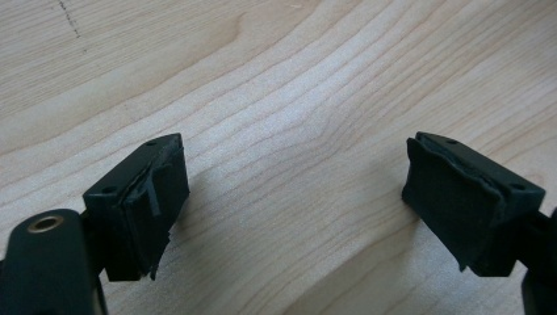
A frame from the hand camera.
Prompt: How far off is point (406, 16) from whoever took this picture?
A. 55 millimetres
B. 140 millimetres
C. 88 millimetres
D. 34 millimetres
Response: B. 140 millimetres

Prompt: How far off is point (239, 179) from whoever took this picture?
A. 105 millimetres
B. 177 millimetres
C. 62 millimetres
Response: A. 105 millimetres

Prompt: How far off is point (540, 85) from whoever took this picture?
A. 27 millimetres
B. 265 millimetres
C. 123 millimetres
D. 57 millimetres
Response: C. 123 millimetres

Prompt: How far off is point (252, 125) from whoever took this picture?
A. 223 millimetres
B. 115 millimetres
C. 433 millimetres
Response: B. 115 millimetres

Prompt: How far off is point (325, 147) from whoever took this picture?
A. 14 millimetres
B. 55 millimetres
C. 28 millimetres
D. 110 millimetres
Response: D. 110 millimetres

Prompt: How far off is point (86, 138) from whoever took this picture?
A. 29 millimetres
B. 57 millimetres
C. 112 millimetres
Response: C. 112 millimetres

